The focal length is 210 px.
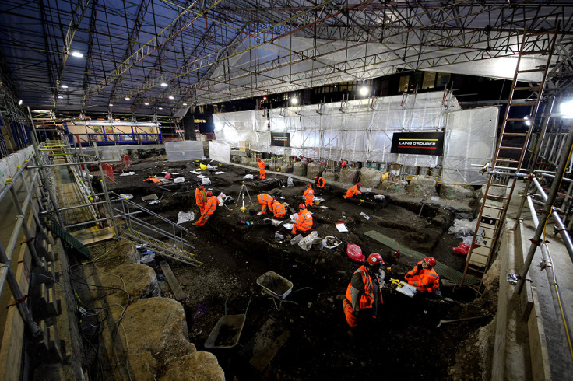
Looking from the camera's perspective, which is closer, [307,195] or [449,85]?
[307,195]

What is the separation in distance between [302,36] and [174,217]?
50.6ft

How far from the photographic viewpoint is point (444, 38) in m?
10.8

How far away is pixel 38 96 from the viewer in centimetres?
2219

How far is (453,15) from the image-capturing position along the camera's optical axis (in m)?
10.5

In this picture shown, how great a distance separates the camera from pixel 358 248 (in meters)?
6.40

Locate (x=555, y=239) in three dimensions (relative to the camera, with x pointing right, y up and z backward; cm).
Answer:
(527, -95, -416)

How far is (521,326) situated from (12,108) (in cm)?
3000

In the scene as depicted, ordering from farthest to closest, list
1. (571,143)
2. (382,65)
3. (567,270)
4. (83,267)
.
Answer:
(382,65) > (83,267) > (567,270) > (571,143)

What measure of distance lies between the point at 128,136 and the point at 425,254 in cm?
3332

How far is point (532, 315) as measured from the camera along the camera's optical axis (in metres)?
2.38

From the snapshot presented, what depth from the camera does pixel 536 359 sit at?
199 centimetres

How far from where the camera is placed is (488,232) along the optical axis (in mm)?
6812

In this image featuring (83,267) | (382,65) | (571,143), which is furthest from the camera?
(382,65)

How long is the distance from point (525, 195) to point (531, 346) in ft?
8.85

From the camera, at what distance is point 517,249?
3.92 metres

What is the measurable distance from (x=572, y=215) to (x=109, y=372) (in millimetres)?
8540

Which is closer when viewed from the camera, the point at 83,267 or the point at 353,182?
the point at 83,267

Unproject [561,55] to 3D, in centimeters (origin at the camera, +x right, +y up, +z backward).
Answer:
(1096, 538, -845)

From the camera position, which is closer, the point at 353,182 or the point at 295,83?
the point at 353,182

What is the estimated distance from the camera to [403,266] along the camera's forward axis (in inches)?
241

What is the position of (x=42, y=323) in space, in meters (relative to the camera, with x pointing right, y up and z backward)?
(-2.48, -1.36, -2.16)

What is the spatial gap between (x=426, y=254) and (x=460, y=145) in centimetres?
750
